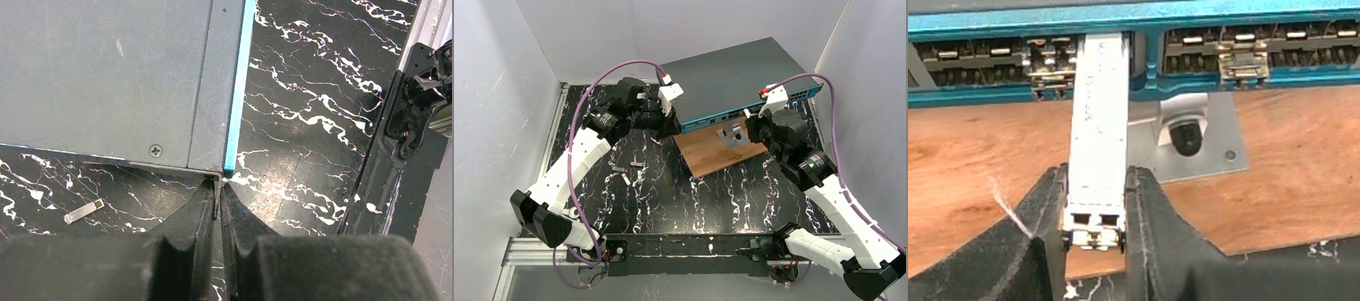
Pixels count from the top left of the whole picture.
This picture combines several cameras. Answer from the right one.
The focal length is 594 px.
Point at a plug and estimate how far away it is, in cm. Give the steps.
Position in the image: (1101, 118)
Edge pixels: (1092, 249), (1098, 34)
Size in pixels = √((1098 - 1092)² + (249 - 34)²) = 215 px
Physical size ≈ 5.2 cm
Distance = focal length · physical size / size in pixels = 594 · 5.2 / 215 = 14.4 cm
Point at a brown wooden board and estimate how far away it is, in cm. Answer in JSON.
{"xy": [1340, 166], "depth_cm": 45.7}
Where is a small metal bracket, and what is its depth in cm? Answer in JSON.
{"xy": [1187, 138], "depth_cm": 41.3}
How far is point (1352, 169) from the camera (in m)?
0.457
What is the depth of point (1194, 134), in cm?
41.4
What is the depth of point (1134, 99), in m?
0.177
